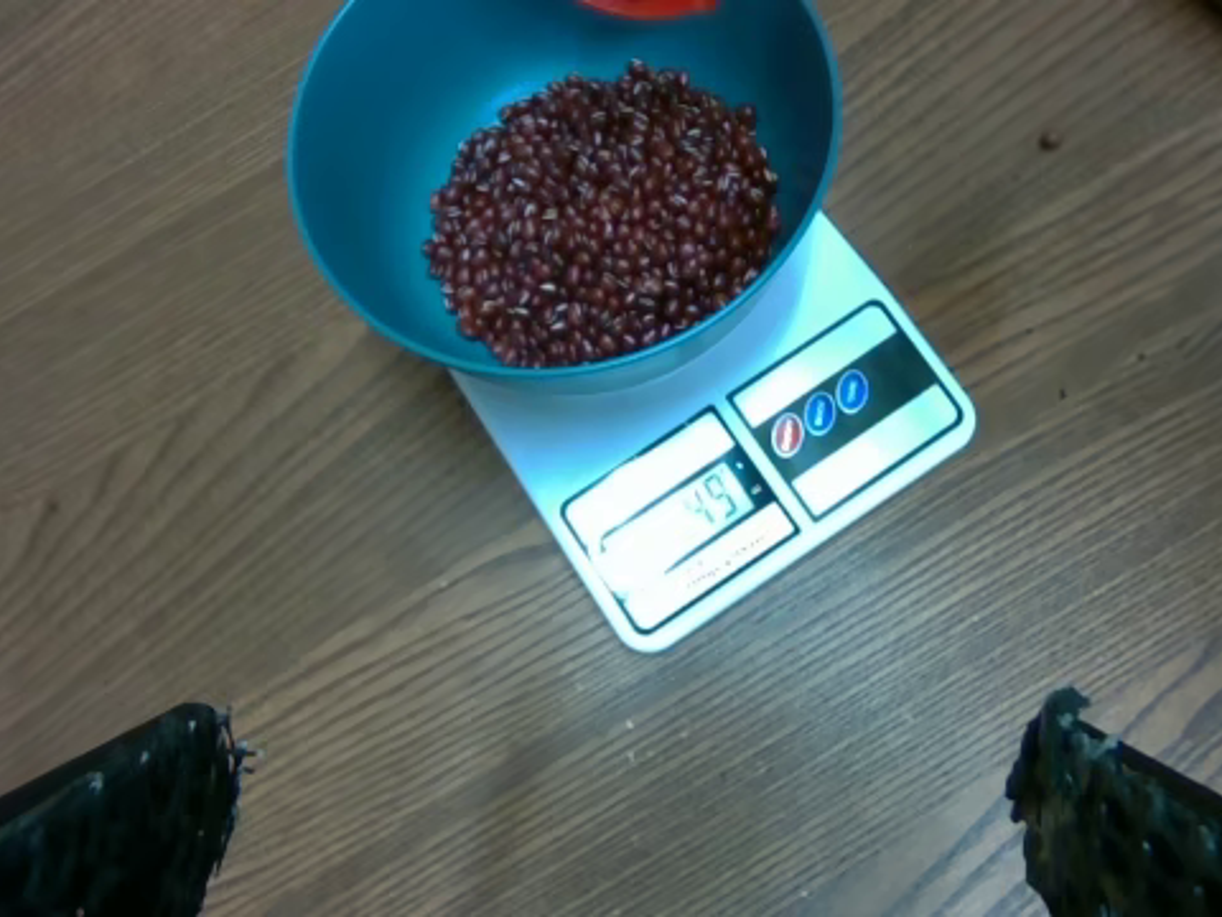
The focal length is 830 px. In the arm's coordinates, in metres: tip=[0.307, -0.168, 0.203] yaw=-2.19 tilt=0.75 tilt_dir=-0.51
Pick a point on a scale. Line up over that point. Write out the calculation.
Scale: pixel (693, 472)
Spot straight below the gripper: (691, 724)
Error right in the picture: about 0.002 m
Error up in the picture: about 0.087 m
Picture right, in the arm's axes = (cos(yaw), sin(yaw)) = (cos(-2.19), sin(-2.19)) = (-0.580, -0.814)
Picture up, in the arm's axes = (-sin(yaw), cos(yaw)) = (0.814, -0.580)
Move = error right * picture right + error up * picture up = 0.002 * (-0.580, -0.814) + 0.087 * (0.814, -0.580) = (0.070, -0.052) m
Target = tip + move = (0.307, -0.168) + (0.070, -0.052) = (0.377, -0.220) m
Length of the move = sqrt(0.070^2 + (-0.052)^2) = 0.087 m
Lined up to begin with (within 0.02 m)? 0.087 >= 0.02, so no
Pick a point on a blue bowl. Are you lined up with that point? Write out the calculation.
Blue bowl: pixel (421, 64)
Spot straight below the gripper: (691, 724)
Error right in the picture: about -0.092 m
Error up in the picture: about 0.223 m
Picture right, in the arm's axes = (cos(yaw), sin(yaw)) = (cos(-2.19), sin(-2.19)) = (-0.580, -0.814)
Picture up, in the arm's axes = (-sin(yaw), cos(yaw)) = (0.814, -0.580)
Move = error right * picture right + error up * picture up = -0.092 * (-0.580, -0.814) + 0.223 * (0.814, -0.580) = (0.235, -0.054) m
Target = tip + move = (0.307, -0.168) + (0.235, -0.054) = (0.542, -0.222) m
Length of the move = sqrt(0.235^2 + (-0.054)^2) = 0.241 m
Lined up (within 0.02 m)? 0.241 >= 0.02, so no
